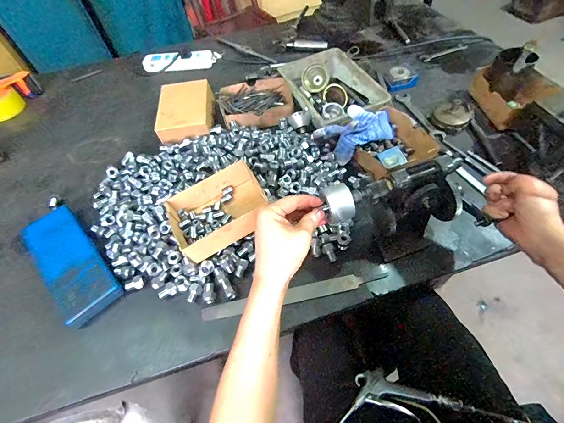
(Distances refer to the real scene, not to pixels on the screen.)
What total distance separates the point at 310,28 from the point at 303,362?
1042mm

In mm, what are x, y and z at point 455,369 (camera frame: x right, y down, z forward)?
(301, 274, 507)

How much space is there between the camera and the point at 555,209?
36.4 cm

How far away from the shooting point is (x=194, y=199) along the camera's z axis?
532 millimetres

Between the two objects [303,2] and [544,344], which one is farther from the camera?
[303,2]

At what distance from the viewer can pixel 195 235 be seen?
488 millimetres

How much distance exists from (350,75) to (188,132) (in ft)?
1.39

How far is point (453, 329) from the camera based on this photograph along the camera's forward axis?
54.2cm

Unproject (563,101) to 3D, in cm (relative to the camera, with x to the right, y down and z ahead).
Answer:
(60.8, -23.8, 63.0)

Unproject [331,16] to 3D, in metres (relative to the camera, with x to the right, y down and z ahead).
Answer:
(0.166, -0.658, 0.985)

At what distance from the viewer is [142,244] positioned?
515 millimetres

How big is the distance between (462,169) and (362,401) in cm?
48.1

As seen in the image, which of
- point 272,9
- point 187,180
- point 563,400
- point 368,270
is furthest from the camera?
point 272,9

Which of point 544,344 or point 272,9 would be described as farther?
point 272,9

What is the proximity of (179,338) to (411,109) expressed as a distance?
2.334 feet

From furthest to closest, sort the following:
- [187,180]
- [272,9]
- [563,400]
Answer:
[272,9]
[563,400]
[187,180]

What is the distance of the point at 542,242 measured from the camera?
1.208ft

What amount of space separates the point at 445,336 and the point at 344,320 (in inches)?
7.24

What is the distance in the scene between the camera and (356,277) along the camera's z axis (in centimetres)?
47.8

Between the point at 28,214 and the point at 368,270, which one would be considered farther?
the point at 28,214

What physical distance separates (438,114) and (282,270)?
1.853ft

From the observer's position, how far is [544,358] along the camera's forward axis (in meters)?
0.93

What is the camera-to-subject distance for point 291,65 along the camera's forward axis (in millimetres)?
754
